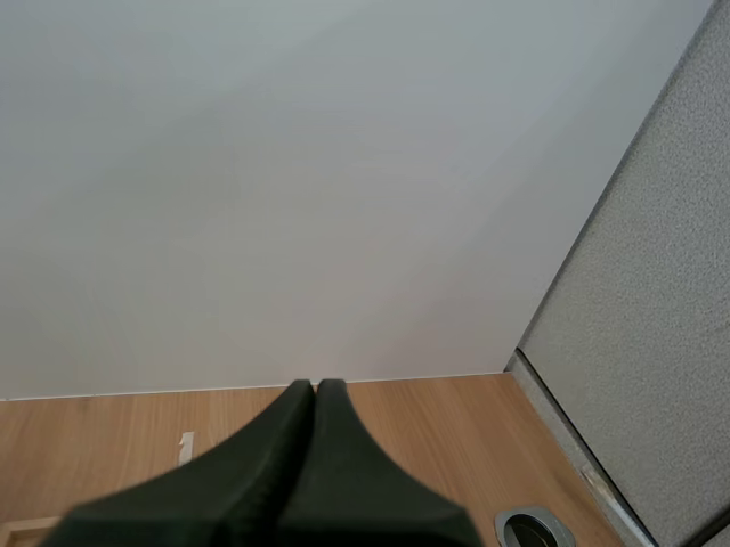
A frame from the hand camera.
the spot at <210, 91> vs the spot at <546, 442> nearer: The spot at <210, 91>.
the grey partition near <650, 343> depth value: 0.429 m.
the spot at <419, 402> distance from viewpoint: 0.566 m.
